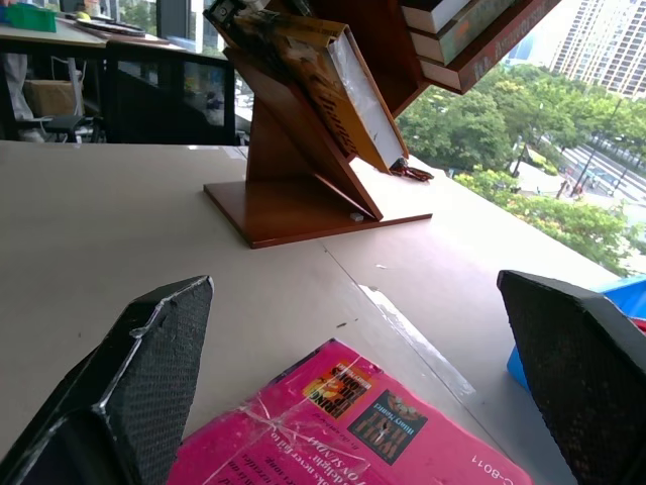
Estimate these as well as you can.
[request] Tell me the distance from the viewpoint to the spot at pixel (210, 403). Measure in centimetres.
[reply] The spot at pixel (210, 403) sits about 27 cm away.
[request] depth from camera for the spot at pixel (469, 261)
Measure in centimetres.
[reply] Maybe 51 cm.
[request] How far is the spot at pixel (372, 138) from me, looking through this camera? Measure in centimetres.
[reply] About 38 cm from the camera.
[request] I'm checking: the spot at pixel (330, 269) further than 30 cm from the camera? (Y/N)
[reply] Y.
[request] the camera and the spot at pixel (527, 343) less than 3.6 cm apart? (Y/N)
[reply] N.
